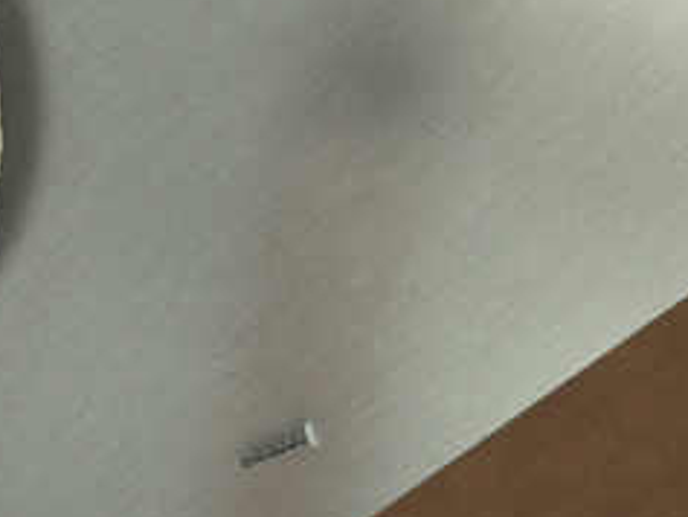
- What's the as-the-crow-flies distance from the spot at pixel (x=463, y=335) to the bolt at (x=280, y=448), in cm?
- 7.6 cm
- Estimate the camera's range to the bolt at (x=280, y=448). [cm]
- 38.3 cm
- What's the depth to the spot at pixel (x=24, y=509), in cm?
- 40.2 cm
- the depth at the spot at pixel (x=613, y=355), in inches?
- 42.6 in
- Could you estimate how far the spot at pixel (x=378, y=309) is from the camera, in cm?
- 37.3 cm
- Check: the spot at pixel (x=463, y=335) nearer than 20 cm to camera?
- no
